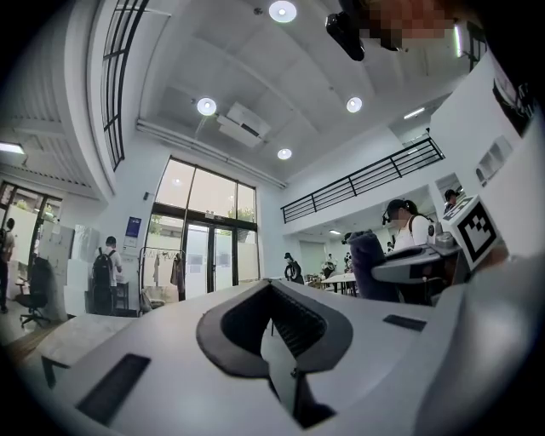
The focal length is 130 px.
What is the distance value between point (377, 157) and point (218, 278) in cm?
615.7

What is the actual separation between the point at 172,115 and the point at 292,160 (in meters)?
5.09

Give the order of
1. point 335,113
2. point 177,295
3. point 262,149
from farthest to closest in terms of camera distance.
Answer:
point 262,149
point 335,113
point 177,295

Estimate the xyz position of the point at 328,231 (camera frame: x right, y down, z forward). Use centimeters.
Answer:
(261.6, 53.8, 537.2)

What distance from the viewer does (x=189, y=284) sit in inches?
108.20

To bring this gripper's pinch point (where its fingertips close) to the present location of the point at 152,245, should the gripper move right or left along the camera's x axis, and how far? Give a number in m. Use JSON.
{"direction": "left", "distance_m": 2.787}

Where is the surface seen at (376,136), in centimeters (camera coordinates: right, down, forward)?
(378.3, -289.4, 327.5)

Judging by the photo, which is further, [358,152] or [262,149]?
[262,149]

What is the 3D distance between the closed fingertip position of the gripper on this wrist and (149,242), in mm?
3699

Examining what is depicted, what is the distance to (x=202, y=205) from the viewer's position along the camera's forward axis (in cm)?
364.6

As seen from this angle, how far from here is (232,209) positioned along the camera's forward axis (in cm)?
435.8

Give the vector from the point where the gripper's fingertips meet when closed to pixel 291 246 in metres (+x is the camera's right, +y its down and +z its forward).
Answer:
(0.970, 1.131, 5.307)

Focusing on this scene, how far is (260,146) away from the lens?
4896 mm

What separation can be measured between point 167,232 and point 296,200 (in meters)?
4.56

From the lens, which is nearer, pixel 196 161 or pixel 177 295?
pixel 177 295

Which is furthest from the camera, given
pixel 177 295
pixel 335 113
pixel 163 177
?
pixel 335 113

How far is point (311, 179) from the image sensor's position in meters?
4.98

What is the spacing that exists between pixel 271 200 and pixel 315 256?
3842 mm

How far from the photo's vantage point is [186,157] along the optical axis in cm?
351.8

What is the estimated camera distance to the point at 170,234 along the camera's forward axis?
2829 millimetres

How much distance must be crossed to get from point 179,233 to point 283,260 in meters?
3.63

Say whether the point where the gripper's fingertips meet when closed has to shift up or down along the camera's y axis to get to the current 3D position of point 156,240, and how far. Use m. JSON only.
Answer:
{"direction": "down", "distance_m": 0.474}

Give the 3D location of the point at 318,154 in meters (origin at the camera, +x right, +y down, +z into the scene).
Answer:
(2.061, -2.707, 4.887)

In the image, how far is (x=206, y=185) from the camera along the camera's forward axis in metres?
3.94

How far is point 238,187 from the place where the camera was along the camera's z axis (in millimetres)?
4846

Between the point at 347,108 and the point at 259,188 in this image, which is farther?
the point at 259,188

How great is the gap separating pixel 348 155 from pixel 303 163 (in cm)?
194.5
